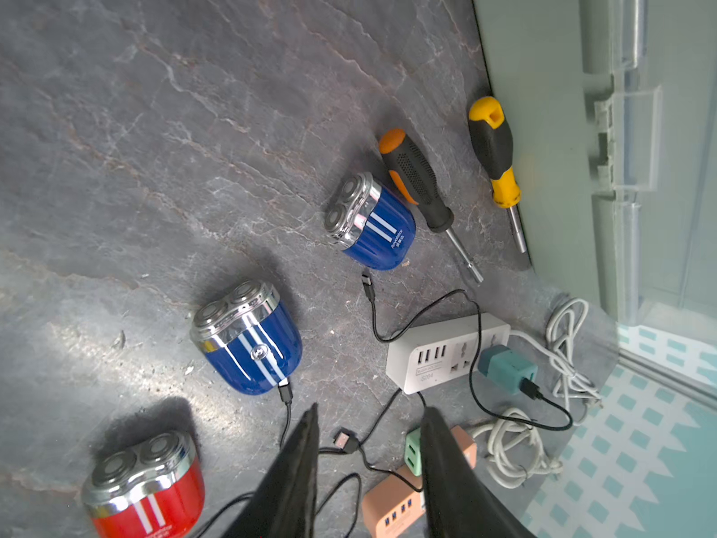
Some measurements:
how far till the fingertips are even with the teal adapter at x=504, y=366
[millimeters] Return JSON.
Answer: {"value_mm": 173}
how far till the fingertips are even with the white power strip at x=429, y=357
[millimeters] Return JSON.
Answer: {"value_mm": 159}
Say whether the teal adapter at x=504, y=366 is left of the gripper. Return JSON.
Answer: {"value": false}
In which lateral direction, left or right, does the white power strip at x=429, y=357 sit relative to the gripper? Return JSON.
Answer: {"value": "right"}
